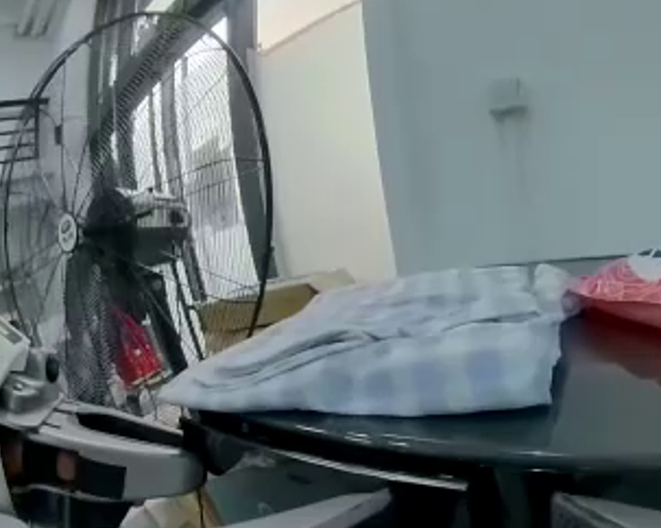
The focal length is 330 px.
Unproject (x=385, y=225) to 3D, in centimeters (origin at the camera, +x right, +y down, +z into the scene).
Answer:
(22.2, -16.4, 142.5)

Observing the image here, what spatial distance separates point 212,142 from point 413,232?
1614 mm

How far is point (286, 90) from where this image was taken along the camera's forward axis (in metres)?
1.698

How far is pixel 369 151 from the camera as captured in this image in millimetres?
1422

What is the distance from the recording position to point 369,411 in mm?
132

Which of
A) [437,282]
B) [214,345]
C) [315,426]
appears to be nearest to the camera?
[315,426]

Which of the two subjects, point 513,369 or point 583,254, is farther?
point 583,254

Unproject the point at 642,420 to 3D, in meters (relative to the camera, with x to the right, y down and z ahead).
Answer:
(0.099, 0.049, 0.066)

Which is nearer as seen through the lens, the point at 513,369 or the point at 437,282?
the point at 513,369

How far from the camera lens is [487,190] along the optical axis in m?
0.786

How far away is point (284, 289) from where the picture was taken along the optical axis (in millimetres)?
1275

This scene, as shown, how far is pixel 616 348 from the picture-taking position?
119mm

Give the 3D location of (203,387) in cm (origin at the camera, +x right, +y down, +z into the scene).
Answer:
(-7.5, 6.6, 19.0)

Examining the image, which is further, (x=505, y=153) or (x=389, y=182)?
(x=389, y=182)

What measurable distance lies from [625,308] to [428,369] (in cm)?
13.4

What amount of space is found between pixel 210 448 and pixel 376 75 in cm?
102.9

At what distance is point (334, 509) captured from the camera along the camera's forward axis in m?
0.073

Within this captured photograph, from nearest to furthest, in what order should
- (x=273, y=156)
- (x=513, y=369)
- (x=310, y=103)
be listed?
(x=513, y=369) < (x=310, y=103) < (x=273, y=156)

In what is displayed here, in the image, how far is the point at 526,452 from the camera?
77 millimetres

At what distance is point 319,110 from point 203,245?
118.3 cm

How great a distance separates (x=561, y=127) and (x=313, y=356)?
2.668 ft

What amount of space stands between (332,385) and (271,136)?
71.93 inches

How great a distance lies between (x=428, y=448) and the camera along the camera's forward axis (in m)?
0.108
